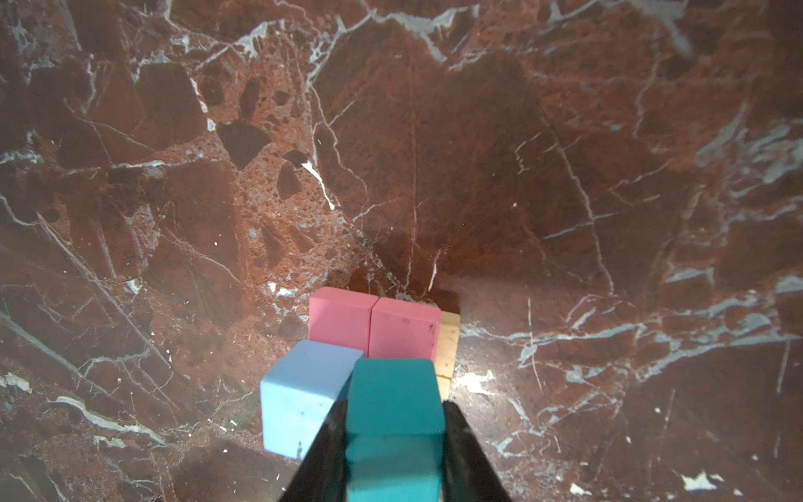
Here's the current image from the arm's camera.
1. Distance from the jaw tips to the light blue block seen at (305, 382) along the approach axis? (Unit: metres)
0.009 m
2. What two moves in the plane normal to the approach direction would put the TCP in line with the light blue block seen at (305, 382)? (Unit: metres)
left: 0.029 m, up: 0.005 m
